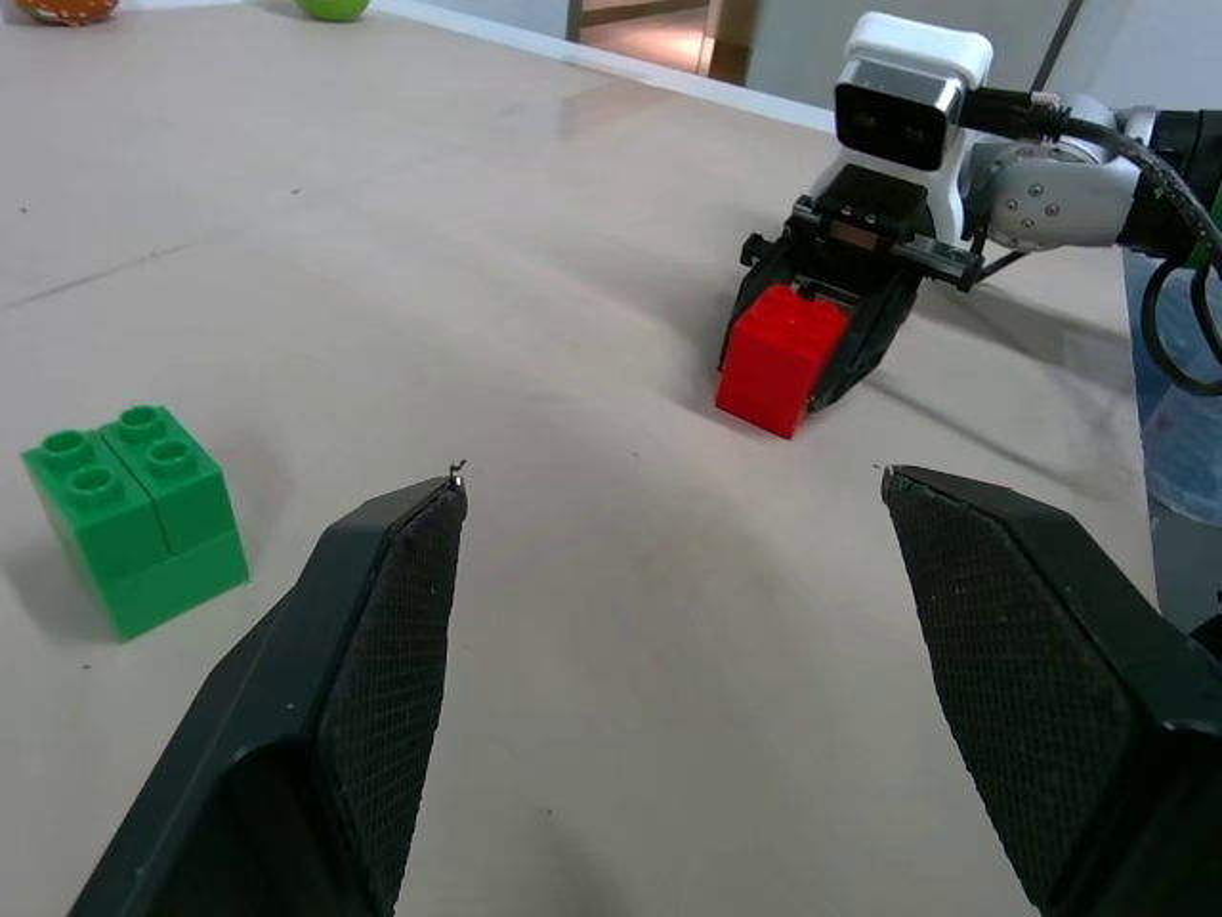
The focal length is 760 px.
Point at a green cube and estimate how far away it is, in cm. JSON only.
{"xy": [134, 495], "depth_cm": 15.9}
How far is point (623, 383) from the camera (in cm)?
28.5
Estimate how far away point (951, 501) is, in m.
0.086
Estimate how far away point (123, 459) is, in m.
0.166
